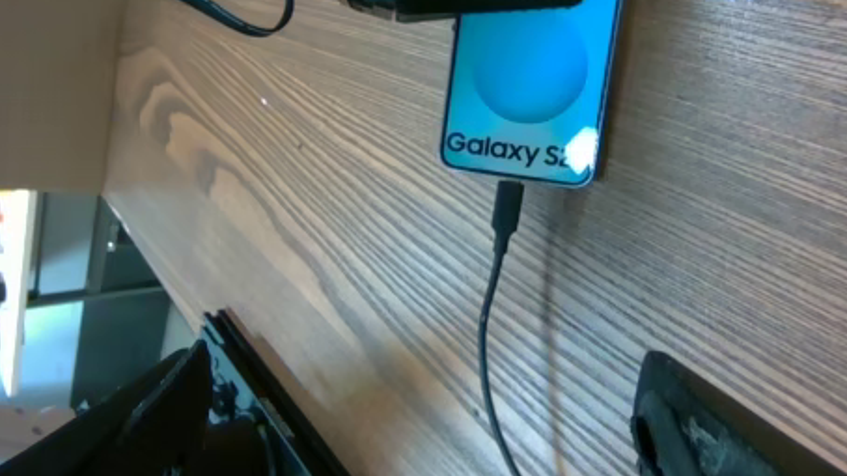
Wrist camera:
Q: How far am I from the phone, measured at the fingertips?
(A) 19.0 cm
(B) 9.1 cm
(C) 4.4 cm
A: (A)
